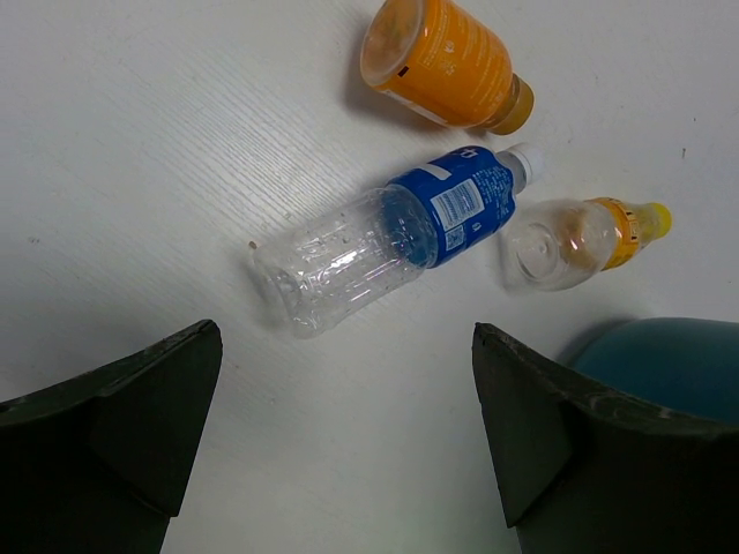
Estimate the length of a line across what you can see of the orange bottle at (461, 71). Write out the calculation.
Physical size: about 10.4 cm
Edge pixels: (372, 22), (514, 101)
Size in pixels = sqrt((514 - 372)^2 + (101 - 22)^2) = 162 px
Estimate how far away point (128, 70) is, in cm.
25.6
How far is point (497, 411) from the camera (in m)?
0.121
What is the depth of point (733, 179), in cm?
44.9
